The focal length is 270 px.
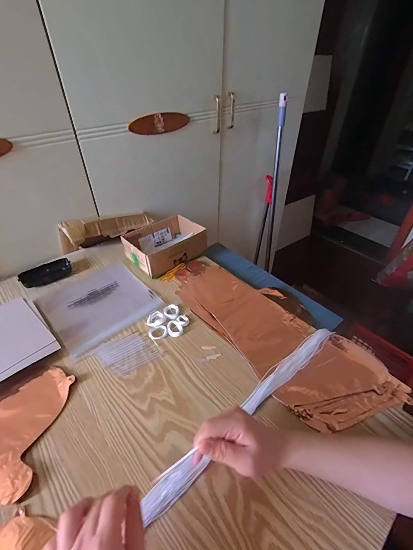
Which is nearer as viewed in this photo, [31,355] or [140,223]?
[31,355]

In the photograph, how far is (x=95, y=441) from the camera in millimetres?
380

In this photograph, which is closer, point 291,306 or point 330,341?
point 330,341

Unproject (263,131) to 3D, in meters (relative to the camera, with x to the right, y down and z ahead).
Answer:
(0.219, -0.549, 1.021)

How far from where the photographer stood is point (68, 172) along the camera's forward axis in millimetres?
668

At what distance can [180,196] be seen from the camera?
3.032 ft

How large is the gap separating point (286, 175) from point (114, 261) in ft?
3.246

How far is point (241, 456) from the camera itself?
0.925 feet

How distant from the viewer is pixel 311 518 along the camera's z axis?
0.319m

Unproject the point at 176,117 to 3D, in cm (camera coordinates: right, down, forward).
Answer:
(-8.6, -44.7, 75.7)

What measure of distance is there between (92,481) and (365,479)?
13.18 inches

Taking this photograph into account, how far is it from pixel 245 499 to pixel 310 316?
1.181ft

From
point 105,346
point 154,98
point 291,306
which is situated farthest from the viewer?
point 154,98

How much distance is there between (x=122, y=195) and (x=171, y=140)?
0.220m

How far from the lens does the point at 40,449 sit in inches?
14.54

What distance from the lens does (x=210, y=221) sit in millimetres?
1043

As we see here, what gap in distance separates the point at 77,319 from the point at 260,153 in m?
0.913

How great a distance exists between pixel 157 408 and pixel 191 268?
0.340 meters

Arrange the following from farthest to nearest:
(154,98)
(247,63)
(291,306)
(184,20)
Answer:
(247,63) > (154,98) > (184,20) > (291,306)

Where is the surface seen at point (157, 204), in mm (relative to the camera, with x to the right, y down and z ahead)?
(-161, -232, 880)

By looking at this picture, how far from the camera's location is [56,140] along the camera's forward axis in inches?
24.27

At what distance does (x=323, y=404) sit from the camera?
0.419 m

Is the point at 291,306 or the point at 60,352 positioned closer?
the point at 60,352
